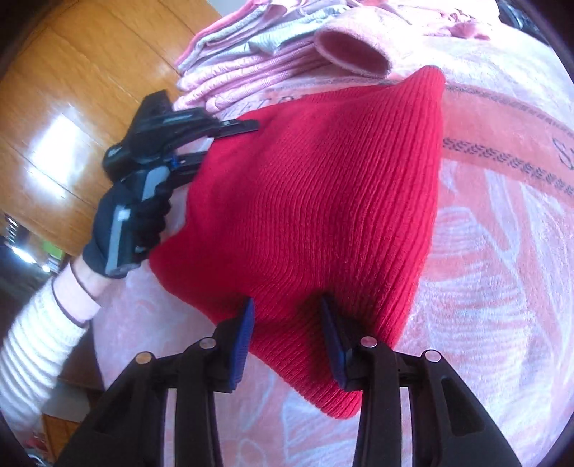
lens-to-point at [469, 206] distance: 105mm
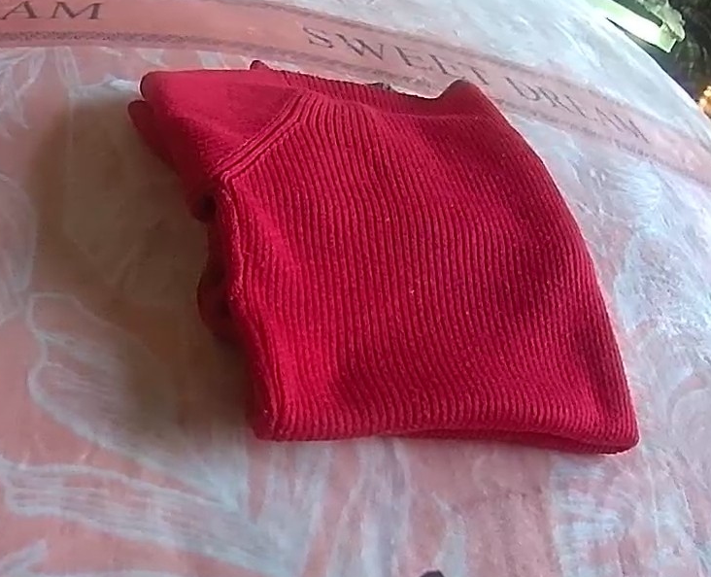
lens-to-point at [153, 233] distance: 279mm
